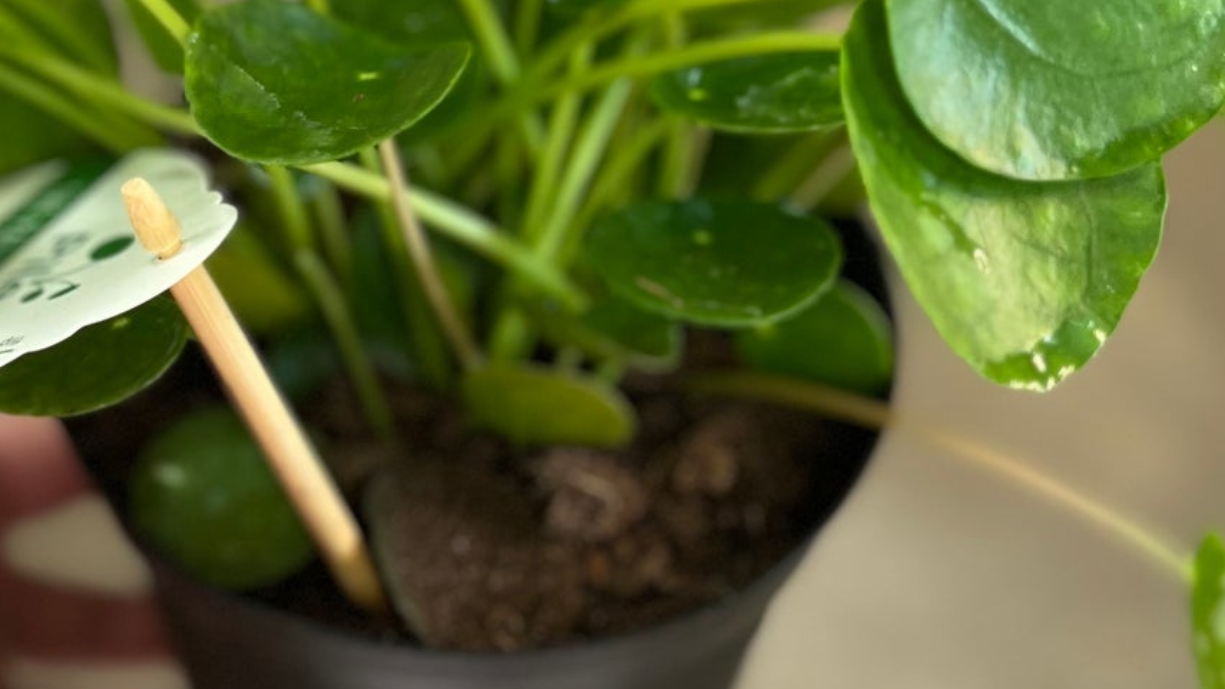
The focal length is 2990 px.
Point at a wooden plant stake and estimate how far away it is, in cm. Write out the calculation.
Position in the image: (261, 406)
Opposite edges: (128, 179), (381, 615)
Apparent size = sqrt((381 - 128)^2 + (615 - 179)^2) = 504 px
Physical size ≈ 8.4 cm
Distance = focal length * physical size / apparent size = 2990 * 8.4 / 504 = 49.8 cm
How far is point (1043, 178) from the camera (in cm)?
43.4
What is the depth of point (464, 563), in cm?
58.1
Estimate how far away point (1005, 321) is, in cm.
43.8
